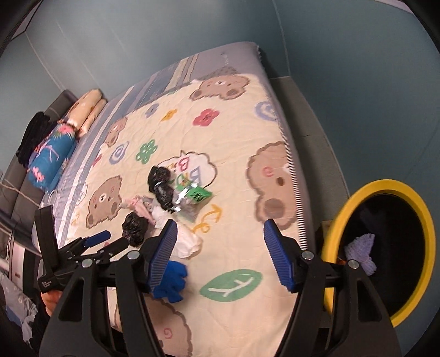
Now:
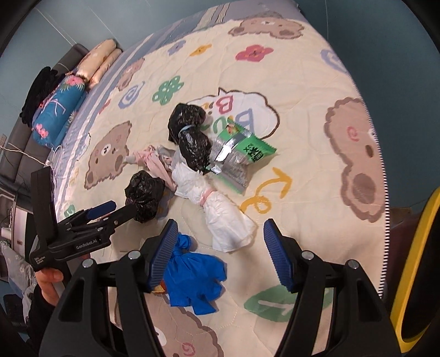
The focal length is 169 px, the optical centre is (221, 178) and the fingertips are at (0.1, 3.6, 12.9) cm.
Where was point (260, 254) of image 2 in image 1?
[205, 258]
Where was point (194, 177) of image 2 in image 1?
[164, 214]
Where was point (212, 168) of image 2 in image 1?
[175, 208]
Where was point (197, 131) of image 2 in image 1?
[165, 185]
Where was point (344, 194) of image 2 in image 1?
[257, 214]
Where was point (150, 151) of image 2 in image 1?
[137, 199]
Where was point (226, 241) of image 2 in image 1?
[184, 251]
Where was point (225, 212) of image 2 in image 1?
[182, 232]
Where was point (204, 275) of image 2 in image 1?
[172, 273]
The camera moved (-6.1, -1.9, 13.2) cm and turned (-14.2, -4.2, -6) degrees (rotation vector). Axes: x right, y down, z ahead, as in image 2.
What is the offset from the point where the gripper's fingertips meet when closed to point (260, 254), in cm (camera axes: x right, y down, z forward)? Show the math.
In image 1: (205, 258)
Lens distortion: too large to triangulate
Depth ≈ 17.2 cm
Right of the camera ≈ 4.4 cm
Down from the camera ≈ 8.6 cm
Offset = (right, down, depth) - fingertips = (4.4, 8.6, 17.2) - (0.1, 3.6, 12.9) = (4.3, 5.0, 4.3) cm
If I closed now, would that point be between the fingertips? no
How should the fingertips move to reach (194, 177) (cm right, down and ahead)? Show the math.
In image 1: (164, 214)
Lens distortion: too large to triangulate
Depth ≈ 21.4 cm
Right of the camera = (x - centre x) · depth / focal length = (194 - 221) · 21.4 / 169 = -3.4 cm
Down from the camera = (y - centre y) · depth / focal length = (177 - 178) · 21.4 / 169 = -0.1 cm
Offset = (right, down, depth) - fingertips = (-3.4, -0.1, 21.4) - (0.1, 3.6, 12.9) = (-3.5, -3.7, 8.5) cm
If I closed now, would that point be between the fingertips? no
